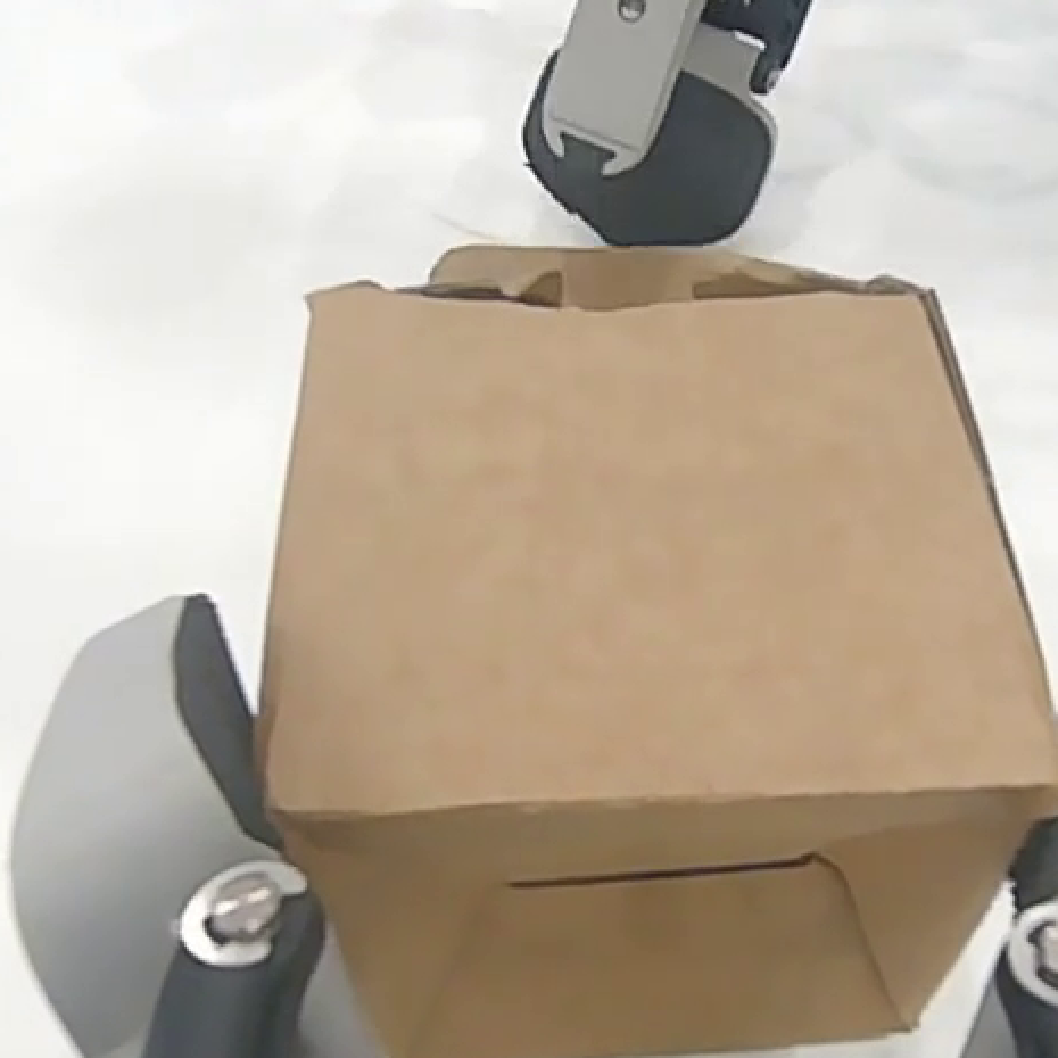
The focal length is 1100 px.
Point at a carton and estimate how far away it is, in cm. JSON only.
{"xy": [649, 604], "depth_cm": 11.5}
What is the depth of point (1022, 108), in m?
0.329
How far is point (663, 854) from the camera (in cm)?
11.0
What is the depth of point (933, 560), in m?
0.120
